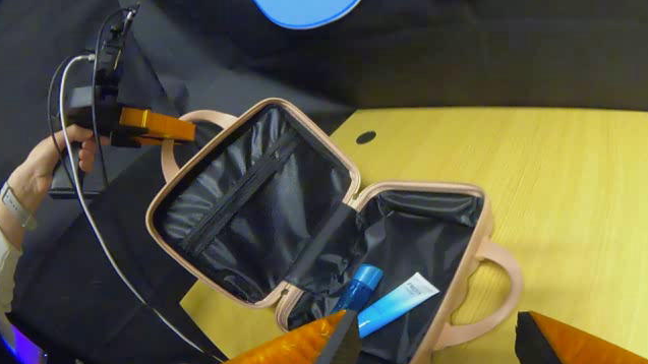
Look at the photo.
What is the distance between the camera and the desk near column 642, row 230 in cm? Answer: 27.9 cm.
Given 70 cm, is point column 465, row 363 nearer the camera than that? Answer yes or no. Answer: Yes.
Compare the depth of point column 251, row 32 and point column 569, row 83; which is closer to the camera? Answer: Point column 569, row 83.
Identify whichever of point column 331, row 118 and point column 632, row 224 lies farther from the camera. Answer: Point column 331, row 118.
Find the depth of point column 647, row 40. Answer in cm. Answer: 27.3 cm.
